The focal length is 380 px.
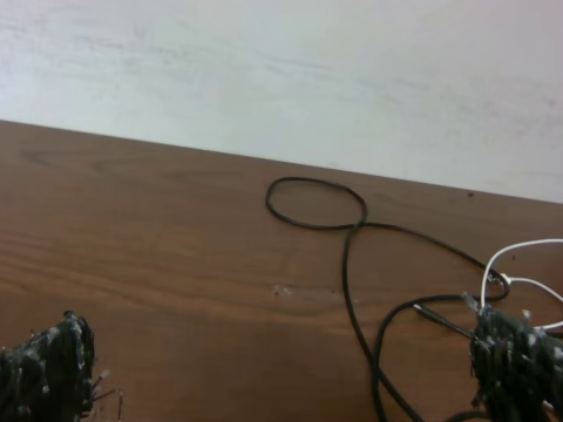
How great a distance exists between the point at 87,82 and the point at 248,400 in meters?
0.520

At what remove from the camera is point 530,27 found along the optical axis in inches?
20.64

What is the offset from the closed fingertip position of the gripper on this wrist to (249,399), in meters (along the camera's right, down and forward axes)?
(-0.020, 0.094, 0.164)

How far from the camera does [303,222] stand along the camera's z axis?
46.9cm

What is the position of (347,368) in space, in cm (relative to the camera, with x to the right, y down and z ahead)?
(5.1, 12.2, 29.4)

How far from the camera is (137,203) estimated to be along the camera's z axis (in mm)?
446

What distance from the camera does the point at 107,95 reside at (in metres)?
0.572

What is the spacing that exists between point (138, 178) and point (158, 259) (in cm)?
17.1

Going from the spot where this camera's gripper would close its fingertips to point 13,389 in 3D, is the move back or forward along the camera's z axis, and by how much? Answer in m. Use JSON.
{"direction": "back", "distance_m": 0.027}

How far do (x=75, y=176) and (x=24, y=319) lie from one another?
0.239 meters

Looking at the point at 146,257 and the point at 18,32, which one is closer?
the point at 146,257

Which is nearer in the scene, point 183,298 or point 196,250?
point 183,298

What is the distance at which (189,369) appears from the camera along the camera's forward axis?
0.271 meters

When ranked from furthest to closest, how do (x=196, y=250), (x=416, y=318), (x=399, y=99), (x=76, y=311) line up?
(x=399, y=99) → (x=196, y=250) → (x=416, y=318) → (x=76, y=311)

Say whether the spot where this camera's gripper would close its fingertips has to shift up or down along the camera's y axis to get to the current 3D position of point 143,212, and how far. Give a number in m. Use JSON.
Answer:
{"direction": "up", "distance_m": 0.032}

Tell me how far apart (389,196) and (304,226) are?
7.08 inches

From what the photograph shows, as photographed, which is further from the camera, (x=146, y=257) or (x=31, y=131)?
(x=31, y=131)

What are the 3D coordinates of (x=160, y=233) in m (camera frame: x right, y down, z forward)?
(-0.129, 0.024, 0.403)

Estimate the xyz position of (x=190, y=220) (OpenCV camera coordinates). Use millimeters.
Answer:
(-104, 11, 432)

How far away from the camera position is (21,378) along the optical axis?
0.231 feet

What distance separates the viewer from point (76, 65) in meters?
0.551

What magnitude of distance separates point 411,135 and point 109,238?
46.0 cm

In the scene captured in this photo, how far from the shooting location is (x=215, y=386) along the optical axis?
263 mm

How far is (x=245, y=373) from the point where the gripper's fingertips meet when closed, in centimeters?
20.1

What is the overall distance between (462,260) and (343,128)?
0.264 meters

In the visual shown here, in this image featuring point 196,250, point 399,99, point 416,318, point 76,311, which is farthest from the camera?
point 399,99

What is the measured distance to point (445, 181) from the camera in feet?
2.096
